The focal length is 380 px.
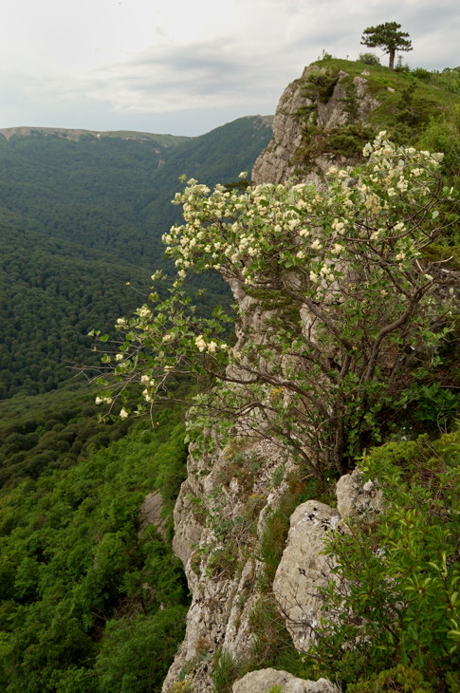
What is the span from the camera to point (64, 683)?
18594mm

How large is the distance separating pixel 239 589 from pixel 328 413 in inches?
157

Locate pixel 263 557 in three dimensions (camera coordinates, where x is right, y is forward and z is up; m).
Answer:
(0.61, 6.86, -3.86)

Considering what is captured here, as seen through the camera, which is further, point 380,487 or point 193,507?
point 193,507

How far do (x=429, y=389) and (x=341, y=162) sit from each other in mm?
20037

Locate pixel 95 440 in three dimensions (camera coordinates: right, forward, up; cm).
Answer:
(-2518, 7012, -1747)

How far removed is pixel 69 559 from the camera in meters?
29.5

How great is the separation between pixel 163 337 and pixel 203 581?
7682mm

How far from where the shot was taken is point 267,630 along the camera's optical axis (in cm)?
533

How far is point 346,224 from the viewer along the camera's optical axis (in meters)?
4.67

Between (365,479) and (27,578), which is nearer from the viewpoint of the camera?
(365,479)

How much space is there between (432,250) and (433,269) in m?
2.82

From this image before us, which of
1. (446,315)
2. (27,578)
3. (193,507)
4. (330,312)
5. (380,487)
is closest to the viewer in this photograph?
(380,487)

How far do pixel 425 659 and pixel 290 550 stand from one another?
2450 millimetres

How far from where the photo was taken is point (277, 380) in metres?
5.79

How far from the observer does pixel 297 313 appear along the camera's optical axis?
1695 cm

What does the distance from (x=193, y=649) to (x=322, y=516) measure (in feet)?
17.6

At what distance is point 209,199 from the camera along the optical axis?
19.8 ft

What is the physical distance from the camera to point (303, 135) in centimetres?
2867

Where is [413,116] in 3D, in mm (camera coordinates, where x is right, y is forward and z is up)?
(11180, 22906, 14047)

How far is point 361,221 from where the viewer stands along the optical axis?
4910 mm

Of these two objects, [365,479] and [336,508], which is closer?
[365,479]

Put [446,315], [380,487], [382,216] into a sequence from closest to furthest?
[380,487] → [382,216] → [446,315]
